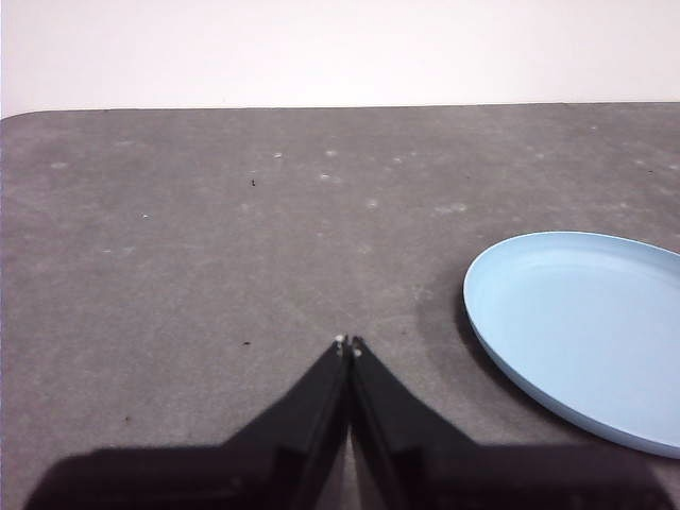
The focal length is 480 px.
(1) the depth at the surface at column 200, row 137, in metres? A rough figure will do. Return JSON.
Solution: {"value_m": 0.61}
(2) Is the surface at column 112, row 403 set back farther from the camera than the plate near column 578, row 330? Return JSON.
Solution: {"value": false}
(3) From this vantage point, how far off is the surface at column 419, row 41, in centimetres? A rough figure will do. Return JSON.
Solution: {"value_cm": 70}
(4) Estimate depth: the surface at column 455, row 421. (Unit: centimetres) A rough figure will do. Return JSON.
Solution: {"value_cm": 25}
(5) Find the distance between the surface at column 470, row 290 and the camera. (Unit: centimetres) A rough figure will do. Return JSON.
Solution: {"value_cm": 32}
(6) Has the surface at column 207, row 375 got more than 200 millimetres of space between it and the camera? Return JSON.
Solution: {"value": true}
